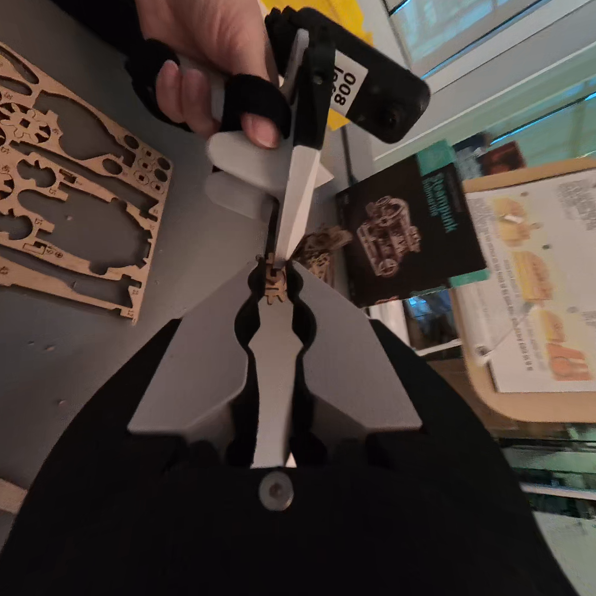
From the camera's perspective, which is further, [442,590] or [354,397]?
[354,397]

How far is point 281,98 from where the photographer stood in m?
0.148

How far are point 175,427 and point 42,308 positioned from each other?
0.128m

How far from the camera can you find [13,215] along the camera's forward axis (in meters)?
0.135

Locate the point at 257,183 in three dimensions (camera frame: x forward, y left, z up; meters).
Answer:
(0.152, 0.022, 0.061)

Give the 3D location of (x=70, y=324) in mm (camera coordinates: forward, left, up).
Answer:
(147, 120, -14)

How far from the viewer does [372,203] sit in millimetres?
442

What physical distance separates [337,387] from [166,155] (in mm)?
231

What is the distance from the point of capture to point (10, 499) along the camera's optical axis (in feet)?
0.381

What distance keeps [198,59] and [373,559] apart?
232 millimetres

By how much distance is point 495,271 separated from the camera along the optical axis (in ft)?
1.344

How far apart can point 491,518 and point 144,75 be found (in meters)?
0.238

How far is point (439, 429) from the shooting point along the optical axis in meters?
0.067

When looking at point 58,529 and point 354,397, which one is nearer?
point 58,529

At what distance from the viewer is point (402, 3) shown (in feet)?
7.589

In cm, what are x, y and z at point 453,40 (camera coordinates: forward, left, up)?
(263.2, -137.8, 231.5)

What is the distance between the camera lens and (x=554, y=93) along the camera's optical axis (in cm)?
276.9

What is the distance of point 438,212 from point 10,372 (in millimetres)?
425

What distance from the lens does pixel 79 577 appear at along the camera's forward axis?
0.041m

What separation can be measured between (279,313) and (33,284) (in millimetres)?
194
